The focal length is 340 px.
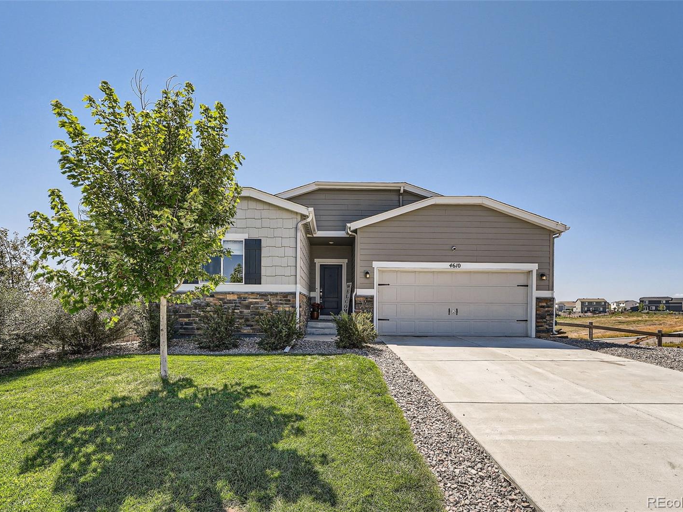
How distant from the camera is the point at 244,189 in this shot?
889 cm

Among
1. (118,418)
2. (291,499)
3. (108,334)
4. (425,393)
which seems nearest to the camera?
(291,499)

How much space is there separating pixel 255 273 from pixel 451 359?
532 centimetres

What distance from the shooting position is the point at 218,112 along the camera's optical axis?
515 cm

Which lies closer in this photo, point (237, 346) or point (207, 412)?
point (207, 412)

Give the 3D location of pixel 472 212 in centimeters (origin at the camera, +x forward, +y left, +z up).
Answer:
(1082, -415, 139)

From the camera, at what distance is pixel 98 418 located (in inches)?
149

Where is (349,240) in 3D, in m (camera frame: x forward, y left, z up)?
(12.79, -0.31, 0.58)

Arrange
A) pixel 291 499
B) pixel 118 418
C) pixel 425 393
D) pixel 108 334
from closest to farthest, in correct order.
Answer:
pixel 291 499
pixel 118 418
pixel 425 393
pixel 108 334

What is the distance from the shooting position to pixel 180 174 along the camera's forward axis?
4.88 meters

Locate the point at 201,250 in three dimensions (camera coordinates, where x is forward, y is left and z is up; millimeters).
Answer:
(4772, 1963, 69)

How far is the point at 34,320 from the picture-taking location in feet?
20.7

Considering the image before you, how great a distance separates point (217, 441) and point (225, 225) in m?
3.31

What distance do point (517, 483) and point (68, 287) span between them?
5.28m

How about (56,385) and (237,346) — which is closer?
(56,385)

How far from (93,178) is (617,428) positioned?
23.1ft

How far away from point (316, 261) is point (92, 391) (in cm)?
938

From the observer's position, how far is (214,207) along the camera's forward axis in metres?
5.08

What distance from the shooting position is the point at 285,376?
5.33 metres

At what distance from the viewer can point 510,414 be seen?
4048 millimetres

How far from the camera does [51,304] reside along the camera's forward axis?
22.0 feet

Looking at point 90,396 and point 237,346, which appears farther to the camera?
point 237,346

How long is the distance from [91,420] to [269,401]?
193 centimetres
